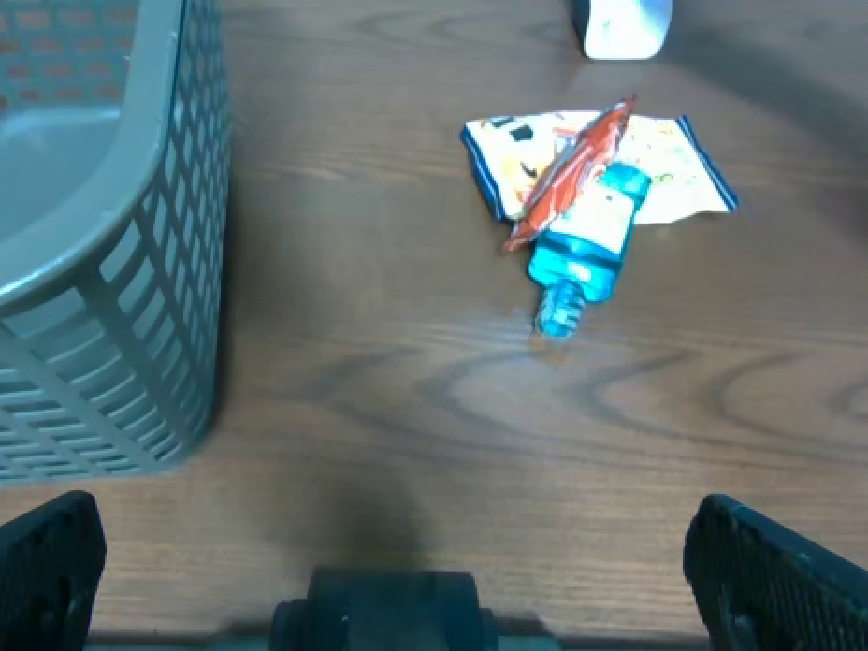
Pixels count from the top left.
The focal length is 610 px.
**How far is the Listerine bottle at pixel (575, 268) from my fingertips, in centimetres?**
around 41.1 centimetres

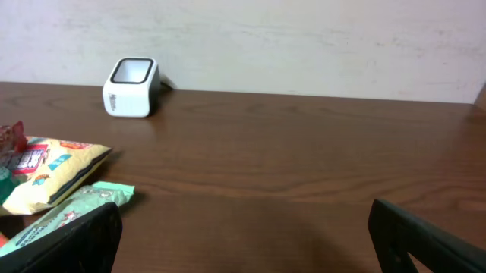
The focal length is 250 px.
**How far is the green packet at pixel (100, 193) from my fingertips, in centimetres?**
around 22.9 centimetres

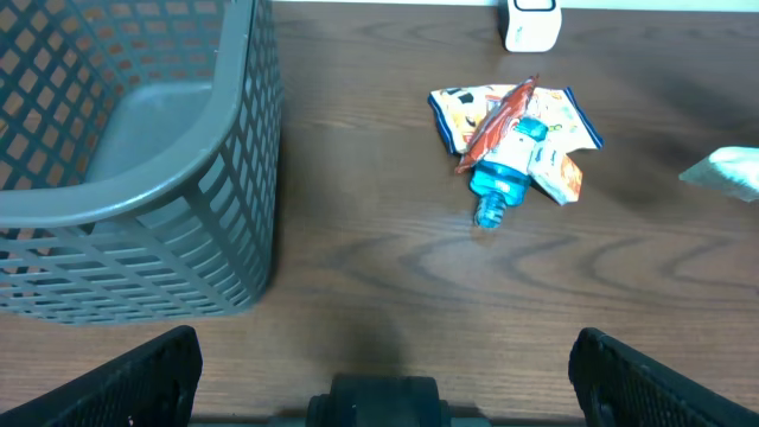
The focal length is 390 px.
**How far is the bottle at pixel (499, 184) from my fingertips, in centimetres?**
around 41.0 centimetres

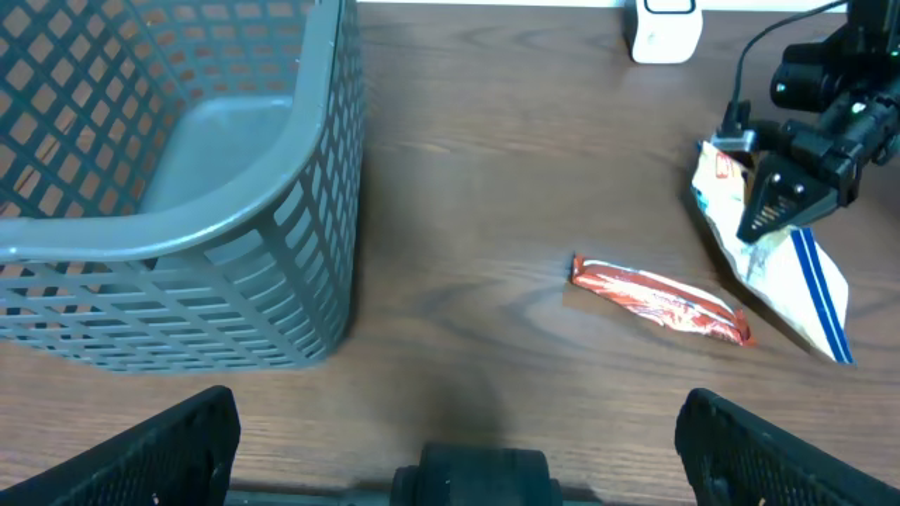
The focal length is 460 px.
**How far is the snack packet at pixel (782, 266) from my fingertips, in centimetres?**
around 44.0 centimetres

